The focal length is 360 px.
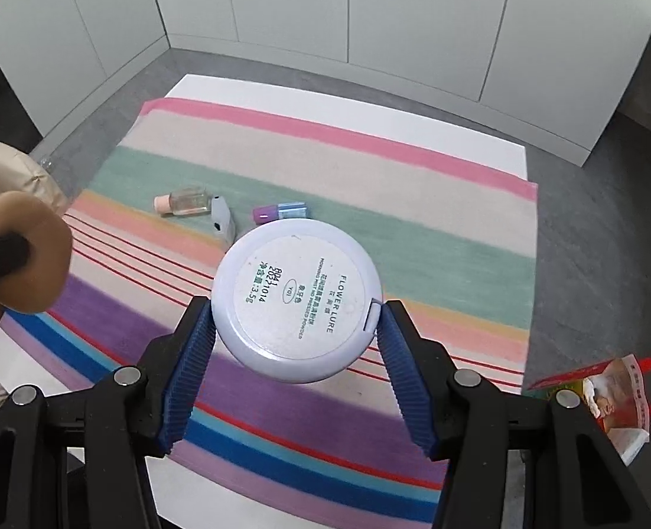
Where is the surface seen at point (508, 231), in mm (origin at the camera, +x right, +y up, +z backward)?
(206, 31, -370)

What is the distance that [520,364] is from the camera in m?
0.304

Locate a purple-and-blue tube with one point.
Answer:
(281, 211)

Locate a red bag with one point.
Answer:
[617,396]

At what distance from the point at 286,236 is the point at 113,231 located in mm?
341

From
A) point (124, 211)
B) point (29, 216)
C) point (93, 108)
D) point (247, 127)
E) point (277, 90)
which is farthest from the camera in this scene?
point (93, 108)

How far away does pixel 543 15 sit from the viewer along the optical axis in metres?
0.669

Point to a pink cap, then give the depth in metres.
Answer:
(162, 205), 0.365 metres

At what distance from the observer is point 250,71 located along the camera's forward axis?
123.1cm

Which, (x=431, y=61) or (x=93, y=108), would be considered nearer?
(x=431, y=61)

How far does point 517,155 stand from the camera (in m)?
0.423

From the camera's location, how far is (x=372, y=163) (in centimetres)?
41.4

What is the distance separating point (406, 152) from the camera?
422 millimetres

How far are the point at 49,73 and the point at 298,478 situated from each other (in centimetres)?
141.2

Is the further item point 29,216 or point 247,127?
point 247,127

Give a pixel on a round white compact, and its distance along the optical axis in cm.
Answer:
(296, 300), 11.3 cm

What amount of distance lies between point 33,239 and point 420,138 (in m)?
0.424

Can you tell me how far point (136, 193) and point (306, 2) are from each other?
95.8 centimetres

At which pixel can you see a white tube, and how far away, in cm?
[222, 222], 33.7 cm

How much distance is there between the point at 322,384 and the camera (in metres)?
0.304

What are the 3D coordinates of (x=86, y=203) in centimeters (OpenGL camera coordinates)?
(-30.4, 6.9, -38.8)

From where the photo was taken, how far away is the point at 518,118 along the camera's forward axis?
3.261 ft
